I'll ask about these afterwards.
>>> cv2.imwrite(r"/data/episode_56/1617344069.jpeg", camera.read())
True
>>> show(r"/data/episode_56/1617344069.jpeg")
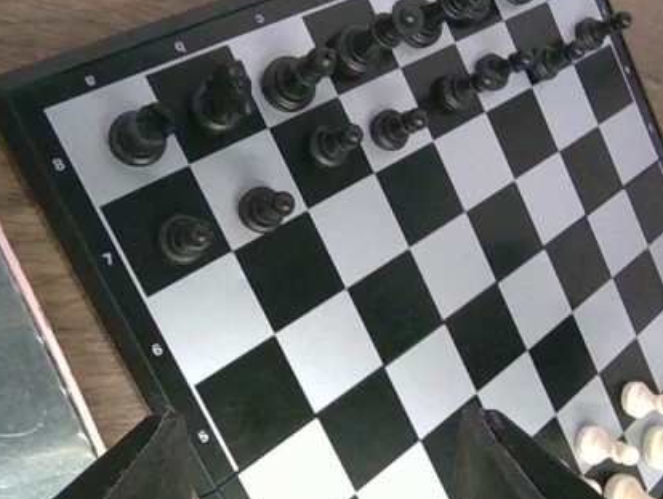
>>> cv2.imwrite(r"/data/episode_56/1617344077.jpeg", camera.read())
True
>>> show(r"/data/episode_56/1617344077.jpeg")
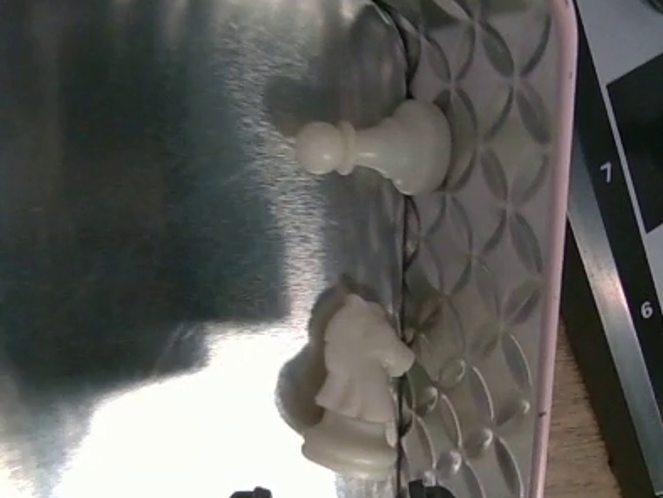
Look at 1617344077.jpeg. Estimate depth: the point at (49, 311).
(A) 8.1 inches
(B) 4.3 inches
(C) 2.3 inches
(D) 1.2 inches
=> (B)
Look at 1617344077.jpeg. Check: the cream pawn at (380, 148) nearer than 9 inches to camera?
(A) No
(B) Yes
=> (B)
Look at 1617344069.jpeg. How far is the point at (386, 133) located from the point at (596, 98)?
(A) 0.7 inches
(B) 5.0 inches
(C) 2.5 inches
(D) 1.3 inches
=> (B)
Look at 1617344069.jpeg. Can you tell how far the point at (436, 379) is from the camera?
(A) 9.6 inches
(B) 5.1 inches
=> (A)
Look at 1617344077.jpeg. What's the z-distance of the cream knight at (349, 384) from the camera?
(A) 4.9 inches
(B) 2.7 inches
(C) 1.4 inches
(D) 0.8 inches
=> (A)
